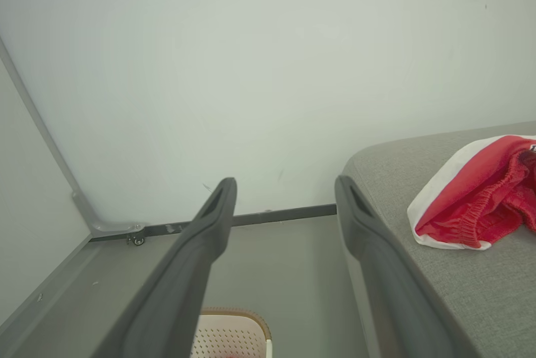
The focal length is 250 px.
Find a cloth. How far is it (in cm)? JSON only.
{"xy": [514, 181], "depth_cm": 22.7}
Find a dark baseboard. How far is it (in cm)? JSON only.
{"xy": [275, 216], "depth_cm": 95.1}
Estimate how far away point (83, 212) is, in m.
0.926
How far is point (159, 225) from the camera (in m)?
0.997
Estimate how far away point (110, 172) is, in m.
0.891
